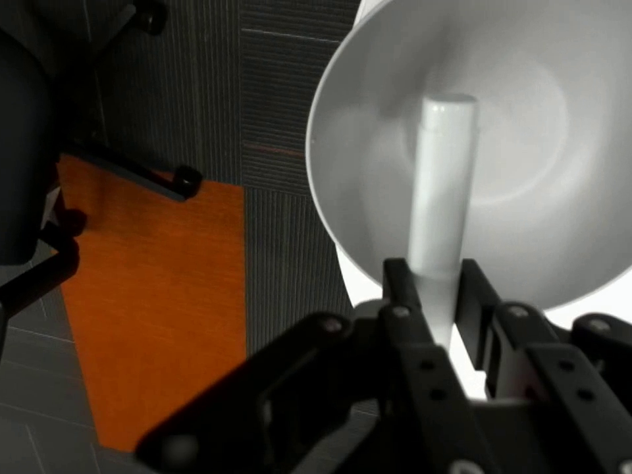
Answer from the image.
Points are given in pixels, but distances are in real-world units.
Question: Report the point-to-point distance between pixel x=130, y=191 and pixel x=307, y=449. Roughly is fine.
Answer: 1.2 m

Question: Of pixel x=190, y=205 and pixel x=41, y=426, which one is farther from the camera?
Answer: Pixel x=41, y=426

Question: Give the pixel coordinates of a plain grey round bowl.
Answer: x=607, y=217

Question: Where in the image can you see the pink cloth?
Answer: I can't spot any pink cloth.

